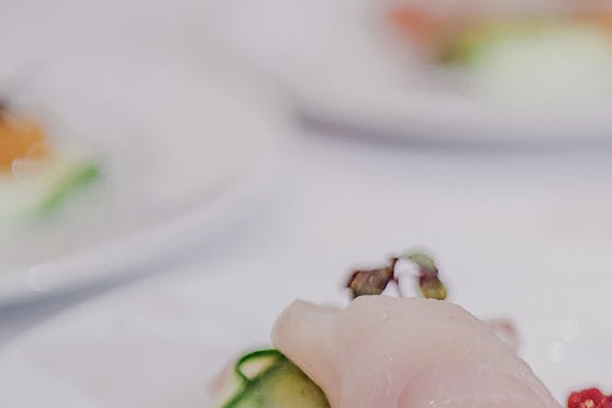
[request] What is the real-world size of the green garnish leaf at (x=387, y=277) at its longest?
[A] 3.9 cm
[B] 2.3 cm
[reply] [B]
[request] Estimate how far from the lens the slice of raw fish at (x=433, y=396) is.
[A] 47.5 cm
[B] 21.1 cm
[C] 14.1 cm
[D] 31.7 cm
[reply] [A]
